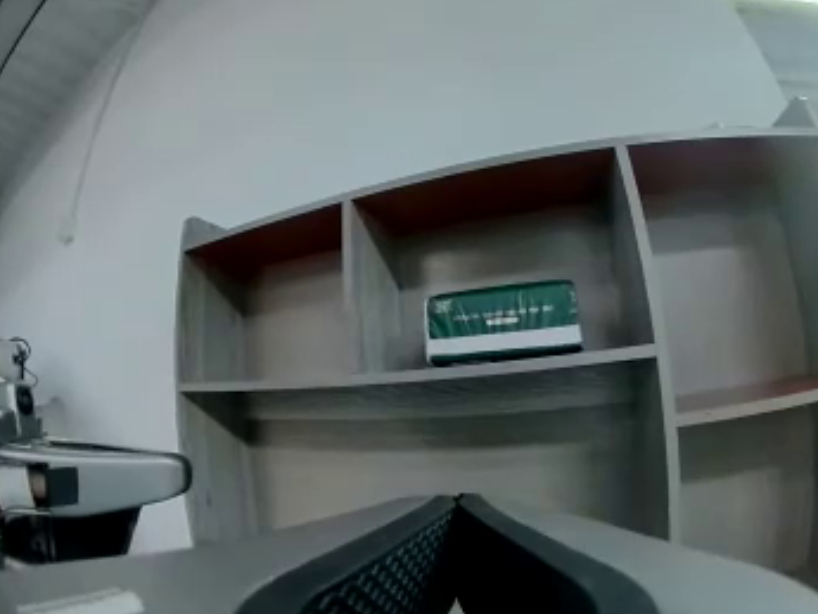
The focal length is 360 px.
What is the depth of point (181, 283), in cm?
45.7
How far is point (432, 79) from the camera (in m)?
0.548
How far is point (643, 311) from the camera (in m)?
0.326
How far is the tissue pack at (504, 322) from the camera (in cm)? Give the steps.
True span ≈ 16.0 cm
Endpoints: (425, 331), (578, 314)
Span in pixels = √((578 − 425)² + (331 − 314)²) = 154 px
Distance from the camera = focal length × true span ÷ span in pixels = 360 × 16.0 ÷ 154 = 37.4 cm
